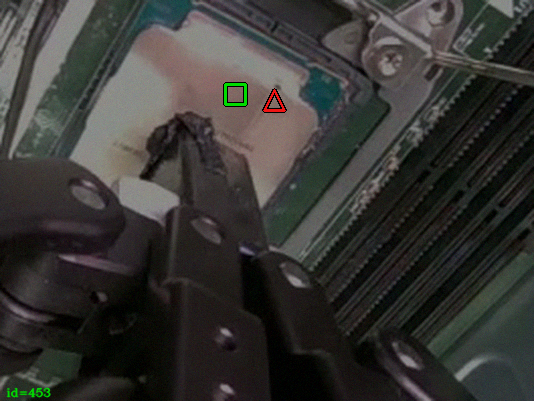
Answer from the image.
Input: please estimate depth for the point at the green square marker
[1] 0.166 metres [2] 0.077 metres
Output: [1]
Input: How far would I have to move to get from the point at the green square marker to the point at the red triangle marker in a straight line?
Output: 0.008 metres
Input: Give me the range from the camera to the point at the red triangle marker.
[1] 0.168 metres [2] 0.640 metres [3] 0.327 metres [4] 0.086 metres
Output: [1]
